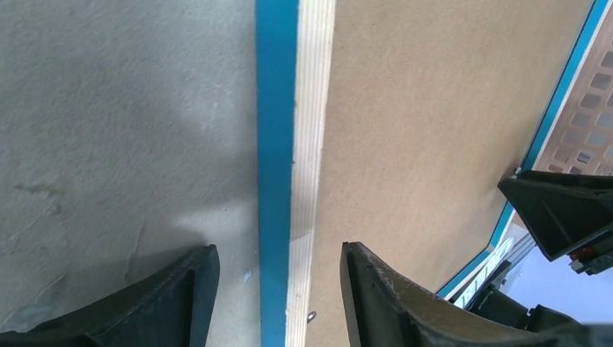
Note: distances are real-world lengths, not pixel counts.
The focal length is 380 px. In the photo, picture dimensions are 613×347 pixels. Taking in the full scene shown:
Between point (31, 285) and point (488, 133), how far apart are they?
294 mm

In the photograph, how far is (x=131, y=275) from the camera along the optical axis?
128mm

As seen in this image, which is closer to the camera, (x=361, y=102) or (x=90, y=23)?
(x=90, y=23)

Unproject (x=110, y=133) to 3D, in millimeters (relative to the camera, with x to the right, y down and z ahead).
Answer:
(-54, -11, 104)

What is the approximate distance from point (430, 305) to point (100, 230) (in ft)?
0.316

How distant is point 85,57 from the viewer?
0.092 metres

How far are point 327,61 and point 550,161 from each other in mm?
414

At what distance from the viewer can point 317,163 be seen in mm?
143

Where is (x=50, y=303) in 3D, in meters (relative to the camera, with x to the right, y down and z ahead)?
(-0.079, 0.040, 0.112)

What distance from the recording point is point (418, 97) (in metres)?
0.197

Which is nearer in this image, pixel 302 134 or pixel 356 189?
pixel 302 134

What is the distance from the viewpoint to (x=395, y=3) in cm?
15.5

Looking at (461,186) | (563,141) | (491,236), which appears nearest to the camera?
(461,186)

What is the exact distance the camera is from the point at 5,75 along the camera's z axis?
0.082 m

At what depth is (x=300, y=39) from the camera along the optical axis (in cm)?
11.3

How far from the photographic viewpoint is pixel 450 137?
24.7 cm

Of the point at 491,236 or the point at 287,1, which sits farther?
the point at 491,236

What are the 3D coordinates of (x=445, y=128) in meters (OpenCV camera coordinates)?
(0.086, -0.028, 0.237)

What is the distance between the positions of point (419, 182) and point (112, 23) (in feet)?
0.657

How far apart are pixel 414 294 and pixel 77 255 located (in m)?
0.098

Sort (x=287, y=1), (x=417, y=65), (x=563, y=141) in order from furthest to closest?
(x=563, y=141), (x=417, y=65), (x=287, y=1)

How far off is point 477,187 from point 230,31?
285mm

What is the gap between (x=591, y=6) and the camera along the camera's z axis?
12.69 inches
